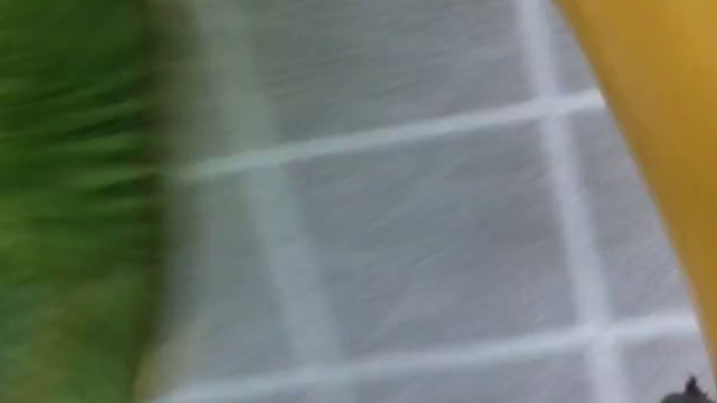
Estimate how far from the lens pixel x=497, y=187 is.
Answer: 18.9 cm
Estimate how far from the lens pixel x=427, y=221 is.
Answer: 19.3 cm
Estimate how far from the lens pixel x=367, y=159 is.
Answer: 19.3 cm
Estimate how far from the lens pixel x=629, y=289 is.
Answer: 18.8 cm
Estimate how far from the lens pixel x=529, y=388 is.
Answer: 19.6 cm
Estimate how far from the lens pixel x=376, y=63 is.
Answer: 18.9 cm
